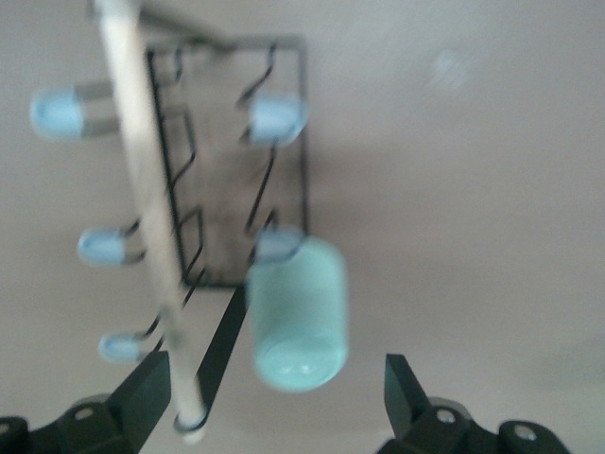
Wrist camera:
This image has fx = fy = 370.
<question>At what distance from the camera does the pale green cup seen at column 295, row 317 appear? (Unit: millimetres) Digits only.</question>
<answer>213</answer>
<question>delta depth the surface at column 271, row 404 vs the holder seen at column 284, row 132? (Unit: millimetres) Digits only.</question>
<answer>260</answer>
<question>The surface at column 549, row 84 vs the surface at column 285, row 115: is the first one nearer the camera? (Y/N)</question>
<answer>N</answer>
<question>Give me the range from the camera to the surface at column 16, row 386. (Unit: millimetres) Digits only.</question>
<answer>458</answer>
